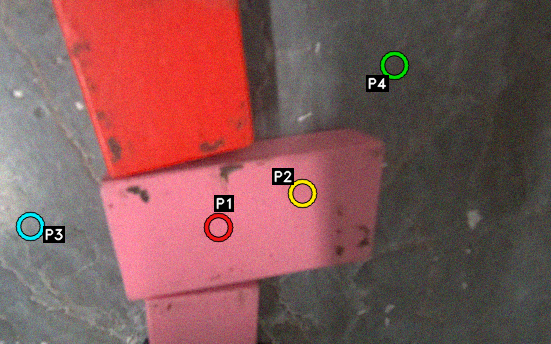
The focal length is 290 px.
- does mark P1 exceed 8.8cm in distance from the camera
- No.
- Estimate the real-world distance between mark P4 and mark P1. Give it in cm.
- ~5.9cm.
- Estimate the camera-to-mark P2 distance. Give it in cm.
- ~6.5cm.
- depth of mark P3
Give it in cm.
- ~6.3cm.
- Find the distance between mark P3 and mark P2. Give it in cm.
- ~6.9cm.
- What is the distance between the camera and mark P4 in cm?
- ~8.3cm.
